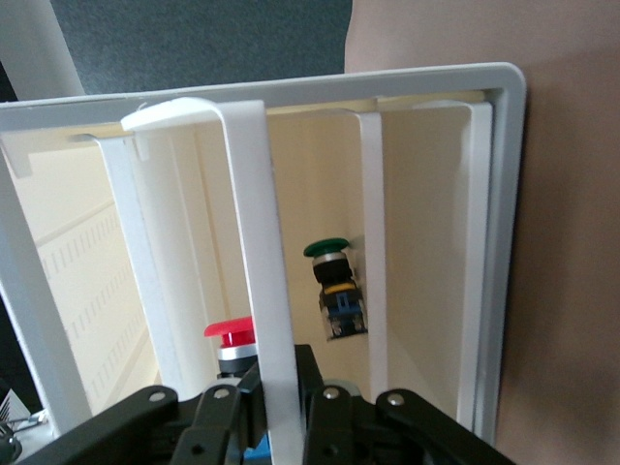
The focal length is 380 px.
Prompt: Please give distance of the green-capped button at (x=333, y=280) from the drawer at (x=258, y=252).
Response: roughly 17.5 cm

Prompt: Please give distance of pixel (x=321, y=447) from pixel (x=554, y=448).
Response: roughly 20.9 cm

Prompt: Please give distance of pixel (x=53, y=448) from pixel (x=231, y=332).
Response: roughly 9.0 cm

